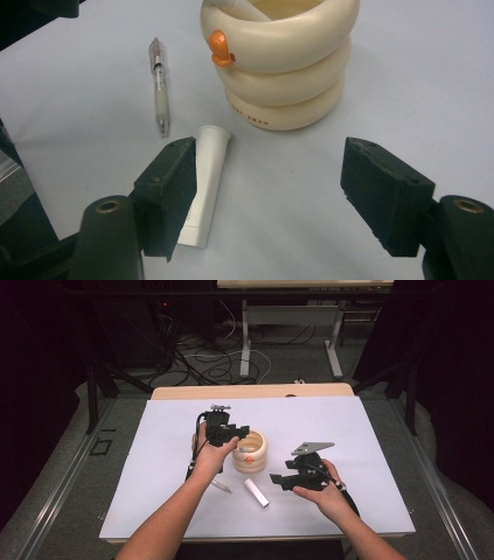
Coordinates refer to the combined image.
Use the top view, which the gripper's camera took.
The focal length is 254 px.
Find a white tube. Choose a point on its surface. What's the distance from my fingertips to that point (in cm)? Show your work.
Where the fingertips would meet: pixel (266, 154), depth ~ 11.2 cm
White tube: pixel (207, 180), depth ~ 18.3 cm
Ahead = object depth - fingertip depth = 18.3 - 11.2 = 7.1 cm
Right of the fingertips ~ -3.7 cm
Down from the fingertips ~ 2.3 cm
Distance = sqrt(ahead**2 + right**2 + down**2) = sqrt(7.1**2 + (-3.7)**2 + 2.3**2) = 8.3 cm
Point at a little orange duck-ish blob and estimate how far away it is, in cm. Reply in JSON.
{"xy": [221, 48], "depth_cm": 14.8}
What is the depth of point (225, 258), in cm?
17.2
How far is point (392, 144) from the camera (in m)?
0.192
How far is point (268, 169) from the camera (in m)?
0.200
